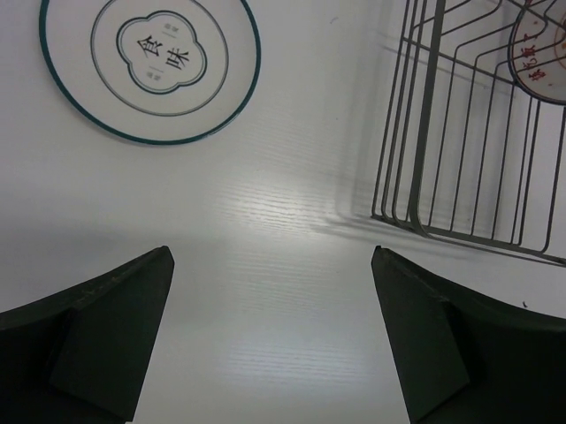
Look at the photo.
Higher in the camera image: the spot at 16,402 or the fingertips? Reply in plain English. In the camera image, the fingertips appear higher than the spot at 16,402.
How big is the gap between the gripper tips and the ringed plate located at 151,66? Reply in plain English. roughly 0.246 m
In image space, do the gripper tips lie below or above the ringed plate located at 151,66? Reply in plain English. In the camera image, the gripper tips are below the ringed plate located at 151,66.
